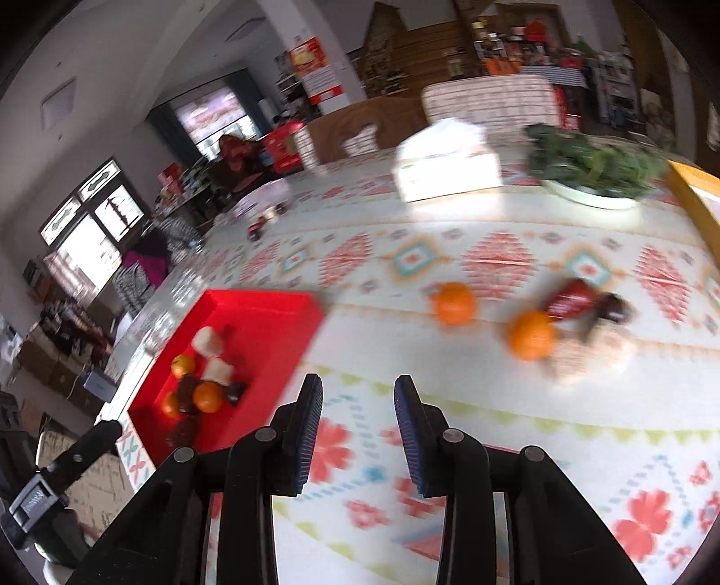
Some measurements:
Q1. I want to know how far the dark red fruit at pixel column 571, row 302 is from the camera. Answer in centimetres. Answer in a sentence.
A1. The distance from the camera to the dark red fruit at pixel column 571, row 302 is 15.4 centimeters.

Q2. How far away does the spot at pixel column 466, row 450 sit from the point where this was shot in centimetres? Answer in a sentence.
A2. The distance from the camera to the spot at pixel column 466, row 450 is 6.6 centimeters.

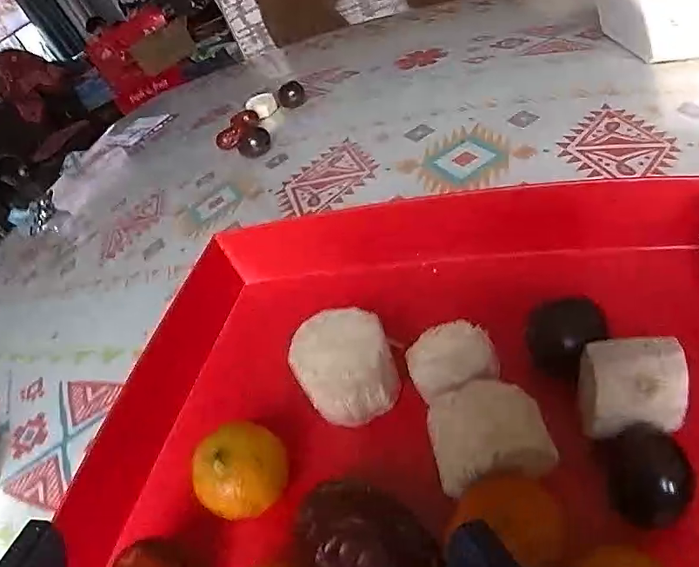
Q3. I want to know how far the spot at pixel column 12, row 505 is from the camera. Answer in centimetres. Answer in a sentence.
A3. The distance from the camera to the spot at pixel column 12, row 505 is 22.3 centimeters.

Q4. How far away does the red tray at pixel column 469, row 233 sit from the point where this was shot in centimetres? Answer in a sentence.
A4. The distance from the camera to the red tray at pixel column 469, row 233 is 22.6 centimeters.

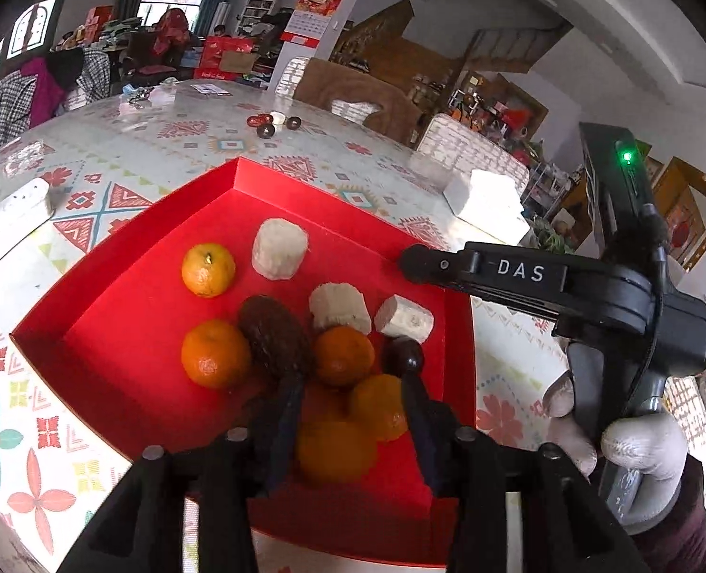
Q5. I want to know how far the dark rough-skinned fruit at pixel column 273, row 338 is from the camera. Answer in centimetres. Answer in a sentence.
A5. The distance from the camera to the dark rough-skinned fruit at pixel column 273, row 338 is 13.5 centimeters.

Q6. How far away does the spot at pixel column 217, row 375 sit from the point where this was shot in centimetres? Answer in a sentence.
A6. The distance from the camera to the spot at pixel column 217, row 375 is 11.6 centimeters.

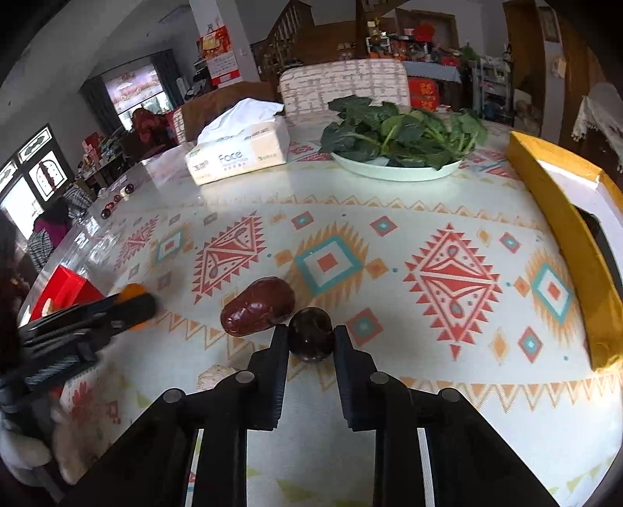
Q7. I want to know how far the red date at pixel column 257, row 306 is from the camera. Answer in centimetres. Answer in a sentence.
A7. The distance from the camera to the red date at pixel column 257, row 306 is 13.0 centimeters.

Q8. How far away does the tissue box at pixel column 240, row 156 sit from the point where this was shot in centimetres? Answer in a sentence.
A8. The distance from the camera to the tissue box at pixel column 240, row 156 is 28.5 centimeters.

